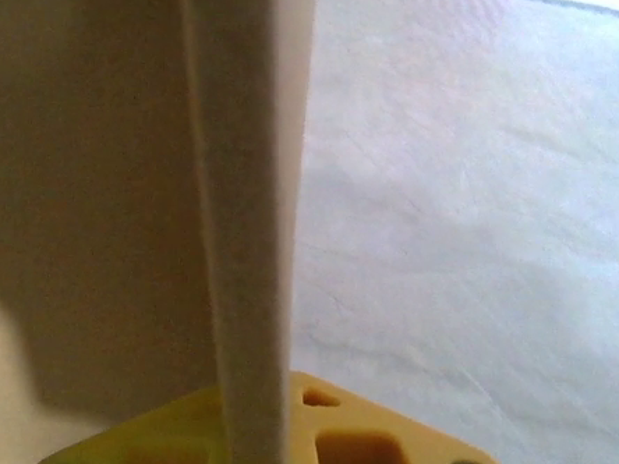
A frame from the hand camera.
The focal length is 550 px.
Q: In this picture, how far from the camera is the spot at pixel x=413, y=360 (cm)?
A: 18.3
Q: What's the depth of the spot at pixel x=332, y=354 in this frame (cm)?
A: 18.1
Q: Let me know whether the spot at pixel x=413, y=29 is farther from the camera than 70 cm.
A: No
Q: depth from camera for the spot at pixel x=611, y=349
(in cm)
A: 19.4
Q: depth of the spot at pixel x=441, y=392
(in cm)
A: 17.6
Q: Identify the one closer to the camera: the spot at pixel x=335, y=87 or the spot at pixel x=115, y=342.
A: spot at pixel x=115, y=342
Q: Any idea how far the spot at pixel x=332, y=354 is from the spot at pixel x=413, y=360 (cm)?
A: 2.6
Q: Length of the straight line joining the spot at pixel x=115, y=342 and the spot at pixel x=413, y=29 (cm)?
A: 31.0
